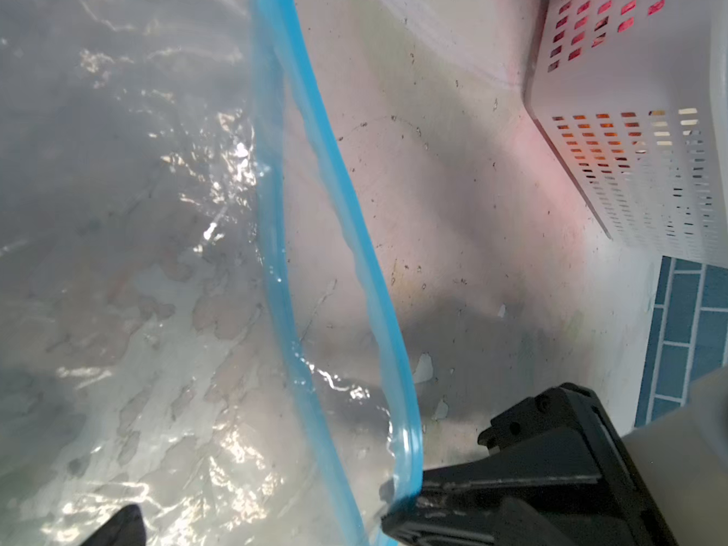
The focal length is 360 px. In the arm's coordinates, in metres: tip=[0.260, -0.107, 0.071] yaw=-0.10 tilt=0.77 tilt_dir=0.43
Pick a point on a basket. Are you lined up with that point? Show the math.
Basket: at (651, 82)
Where the gripper would land if lowered vertically: (214, 434)
Offset right in the picture ≈ 0.222 m
Offset up in the picture ≈ 0.154 m
Picture right, in the arm's axes = (cos(yaw), sin(yaw)) = (cos(-0.10), sin(-0.10)) = (0.995, -0.100)
Picture up, in the arm's axes = (-sin(yaw), cos(yaw)) = (0.100, 0.995)
Move = offset right × picture right + offset up × picture up = 0.222 × (0.995, -0.100) + 0.154 × (0.100, 0.995) = (0.236, 0.131) m
Target = tip + move = (0.260, -0.107) + (0.236, 0.131) = (0.496, 0.024) m
Length of the move = √(0.236² + 0.131²) = 0.270 m
Lined up (within 0.02 m)? 0.270 ≥ 0.02, so no
